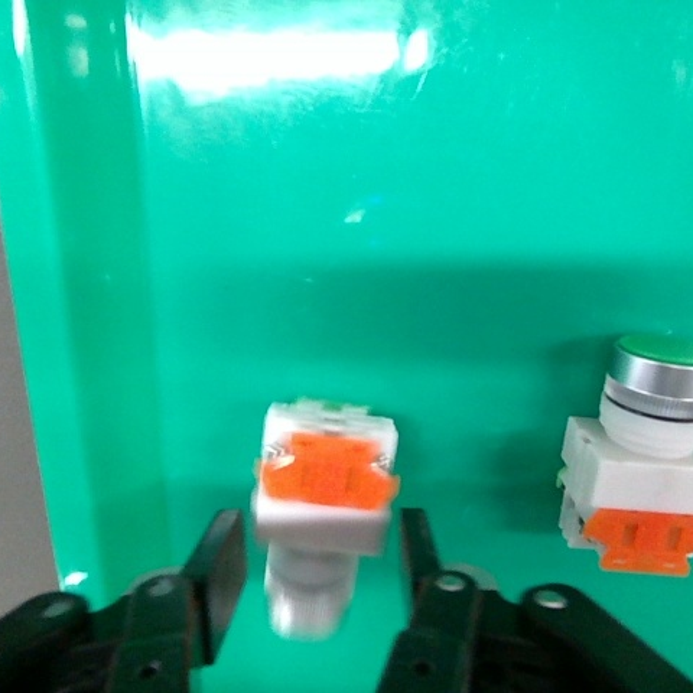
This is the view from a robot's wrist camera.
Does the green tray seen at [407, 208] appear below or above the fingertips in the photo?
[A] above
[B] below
A
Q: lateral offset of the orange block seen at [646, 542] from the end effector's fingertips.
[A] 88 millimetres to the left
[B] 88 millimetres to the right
B
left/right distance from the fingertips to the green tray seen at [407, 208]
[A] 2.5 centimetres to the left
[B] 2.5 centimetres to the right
B
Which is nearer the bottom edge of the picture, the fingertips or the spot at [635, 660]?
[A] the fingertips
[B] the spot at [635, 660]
B
